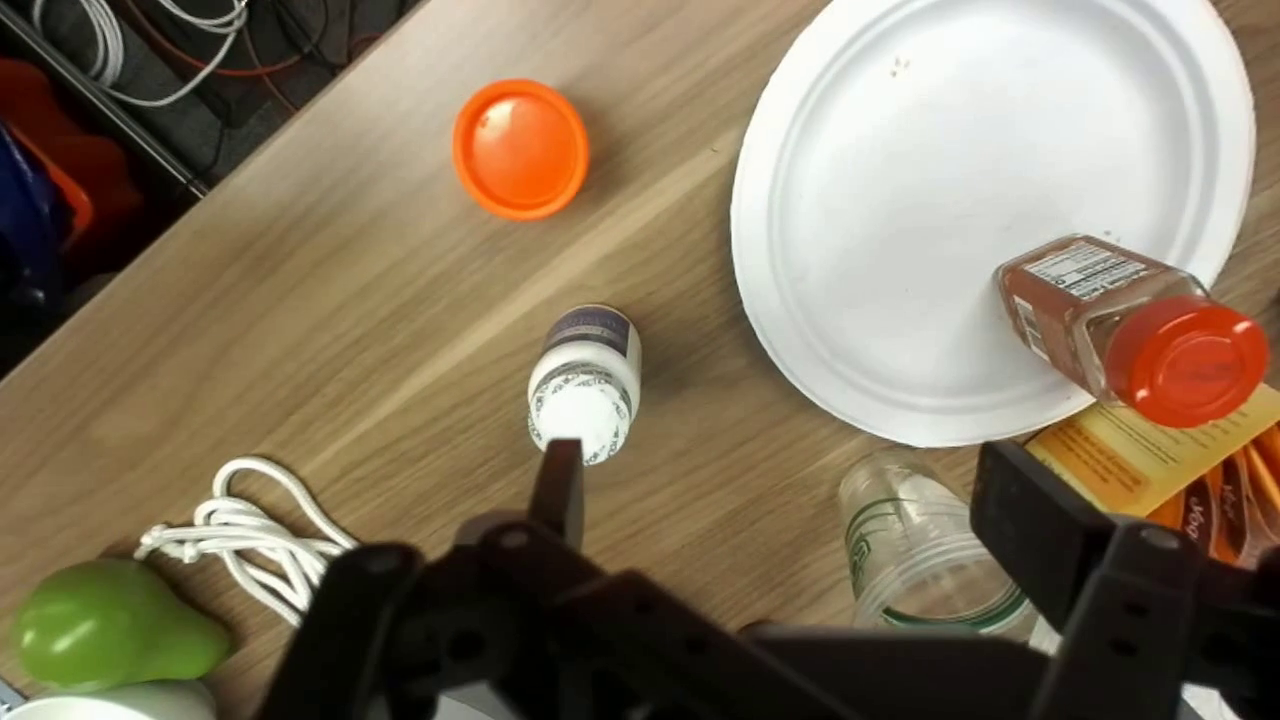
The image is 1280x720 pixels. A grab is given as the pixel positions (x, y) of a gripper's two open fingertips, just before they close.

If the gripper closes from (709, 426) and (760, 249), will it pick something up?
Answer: No

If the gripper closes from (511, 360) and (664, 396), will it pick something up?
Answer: Yes

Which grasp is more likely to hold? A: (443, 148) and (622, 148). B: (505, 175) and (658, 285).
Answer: A

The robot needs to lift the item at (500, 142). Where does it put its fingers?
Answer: [[486, 59], [576, 225]]

